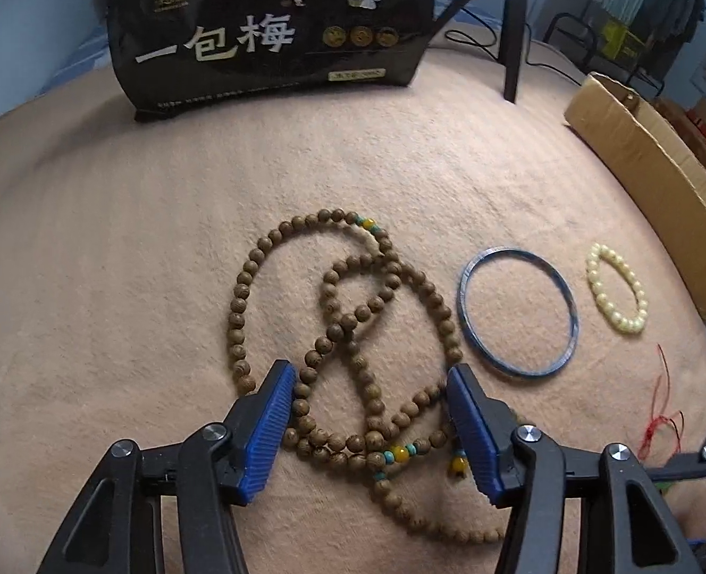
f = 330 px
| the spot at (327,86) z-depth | 22 centimeters |
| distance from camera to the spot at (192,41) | 15 centimeters |
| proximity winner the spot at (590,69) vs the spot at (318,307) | the spot at (318,307) |
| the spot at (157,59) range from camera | 15 centimeters |
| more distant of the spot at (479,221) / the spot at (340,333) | the spot at (479,221) |
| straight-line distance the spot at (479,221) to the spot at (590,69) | 257 centimeters |
